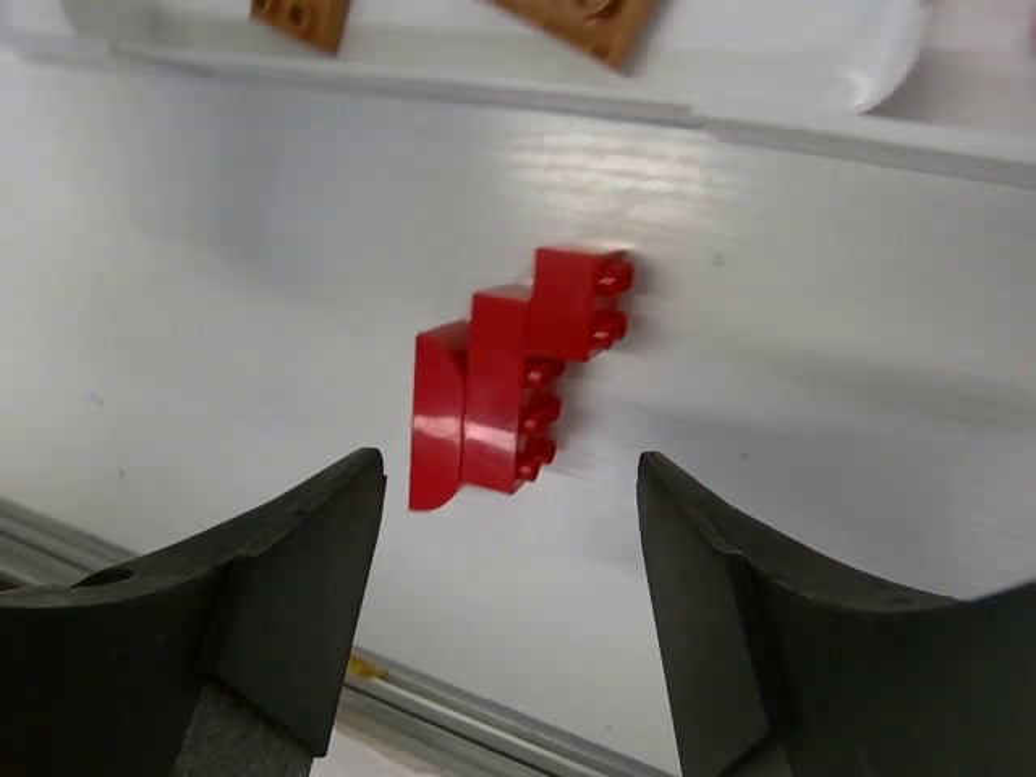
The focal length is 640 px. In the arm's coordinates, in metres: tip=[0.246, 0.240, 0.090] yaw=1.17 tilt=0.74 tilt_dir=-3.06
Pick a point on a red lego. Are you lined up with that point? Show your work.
Red lego: at (577, 319)
Where the gripper would land if lowered vertically: (605, 392)
Offset right in the image ≈ 0.001 m
Offset up in the image ≈ 0.029 m
Image right, in the arm's axes = (cos(yaw), sin(yaw)) = (cos(1.17), sin(1.17)) = (0.390, 0.921)
Image up, in the arm's axes = (-sin(yaw), cos(yaw)) = (-0.921, 0.390)
Move = offset right · image right + offset up · image up = 0.001 · (0.390, 0.921) + 0.029 · (-0.921, 0.390) = (-0.026, 0.012) m
Target = tip + move = (0.246, 0.240) + (-0.026, 0.012) = (0.220, 0.252) m
Distance to move = √((-0.026)² + 0.012²) = 0.029 m
Lined up (within 0.02 m)? 0.029 ≥ 0.02, so no
